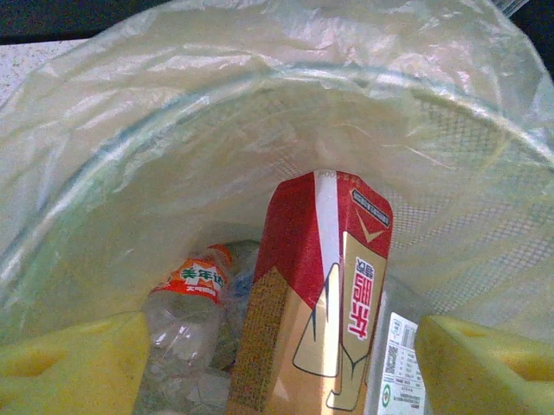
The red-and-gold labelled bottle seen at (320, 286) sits 158 millimeters from the camera.
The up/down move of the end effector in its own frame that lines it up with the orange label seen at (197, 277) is 84 millimeters down.
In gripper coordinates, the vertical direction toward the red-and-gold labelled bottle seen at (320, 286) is down.
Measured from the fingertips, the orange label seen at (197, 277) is 163 millimeters away.
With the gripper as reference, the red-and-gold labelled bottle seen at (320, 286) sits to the right.
